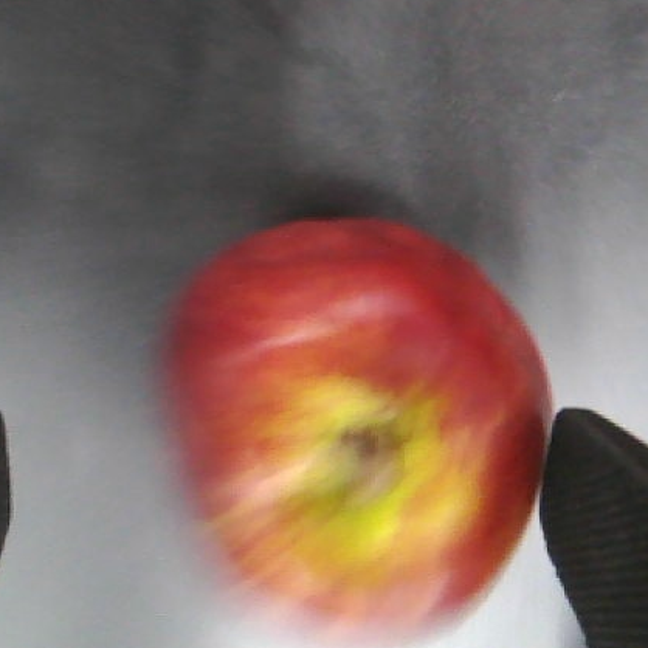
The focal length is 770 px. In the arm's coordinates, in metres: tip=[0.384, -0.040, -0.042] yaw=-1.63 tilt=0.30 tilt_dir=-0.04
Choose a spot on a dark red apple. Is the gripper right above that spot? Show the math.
Dark red apple: at (360, 392)
Where the gripper would land: (281, 468)
Gap right in the image ≈ 0.011 m
Gap up in the image ≈ 0.014 m
Image right, in the arm's axes = (cos(yaw), sin(yaw)) = (cos(-1.63), sin(-1.63)) = (-0.059, -0.998)
Image up, in the arm's axes = (-sin(yaw), cos(yaw)) = (0.998, -0.059)
Move = gap right × image right + gap up × image up = 0.011 × (-0.059, -0.998) + 0.014 × (0.998, -0.059) = (0.013, -0.012) m
Target = tip + move = (0.384, -0.040) + (0.013, -0.012) = (0.397, -0.052) m
Length of the move = √(0.013² + (-0.012)²) = 0.018 m
Lined up (within 0.02 m)? 0.018 < 0.02, so yes
